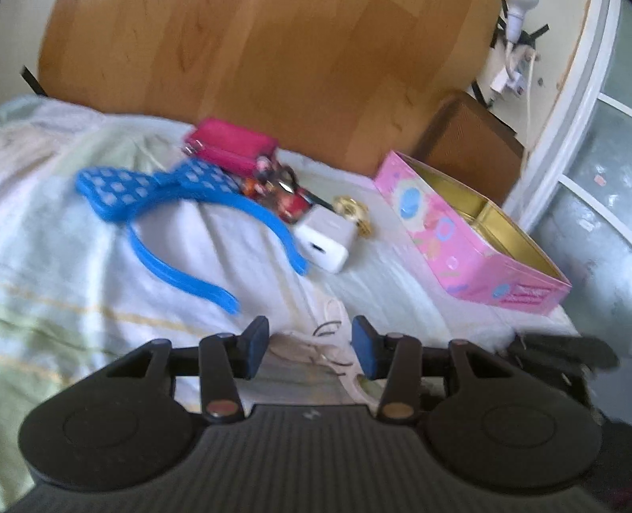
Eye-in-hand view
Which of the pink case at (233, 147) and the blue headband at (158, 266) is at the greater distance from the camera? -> I'd go with the pink case.
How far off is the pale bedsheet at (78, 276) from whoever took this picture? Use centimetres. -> About 13.6 centimetres.
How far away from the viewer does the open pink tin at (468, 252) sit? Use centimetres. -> Somewhere near 29.3 centimetres.
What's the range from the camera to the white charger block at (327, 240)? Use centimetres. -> Close to 24.3 centimetres.
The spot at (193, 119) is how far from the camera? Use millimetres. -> Estimated at 405 millimetres.
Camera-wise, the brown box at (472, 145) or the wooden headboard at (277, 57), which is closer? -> Should be the wooden headboard.
